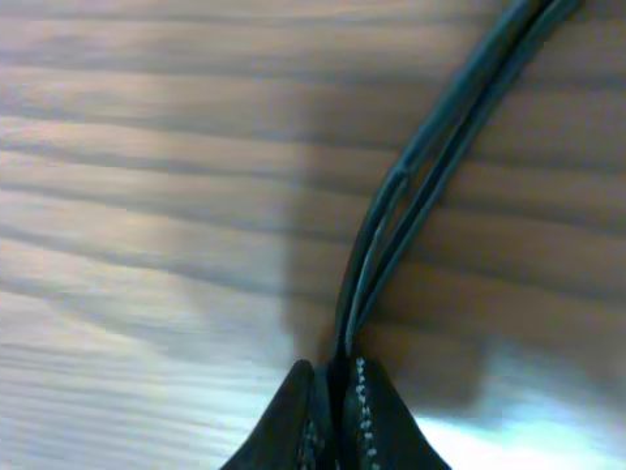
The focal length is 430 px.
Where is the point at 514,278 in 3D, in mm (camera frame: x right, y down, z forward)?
(41, 9, 84)

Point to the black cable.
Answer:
[356, 307]

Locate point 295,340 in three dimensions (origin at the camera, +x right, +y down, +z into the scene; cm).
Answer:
(-0.4, 2.5, 10.0)

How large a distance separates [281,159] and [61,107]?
59 mm

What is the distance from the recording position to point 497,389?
88mm

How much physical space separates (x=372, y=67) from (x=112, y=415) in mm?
112

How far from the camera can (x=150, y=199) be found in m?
0.10

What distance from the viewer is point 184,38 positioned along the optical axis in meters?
0.10

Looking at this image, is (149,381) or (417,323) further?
(149,381)

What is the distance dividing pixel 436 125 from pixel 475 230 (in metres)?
0.02

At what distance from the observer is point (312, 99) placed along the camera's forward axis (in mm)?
90

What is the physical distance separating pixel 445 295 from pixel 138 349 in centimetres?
7.9

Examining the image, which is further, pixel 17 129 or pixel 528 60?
pixel 17 129

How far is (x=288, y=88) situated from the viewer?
3.57 inches

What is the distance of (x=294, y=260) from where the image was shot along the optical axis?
0.317 ft

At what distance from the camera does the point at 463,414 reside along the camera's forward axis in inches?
3.58

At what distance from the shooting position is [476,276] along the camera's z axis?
86 mm
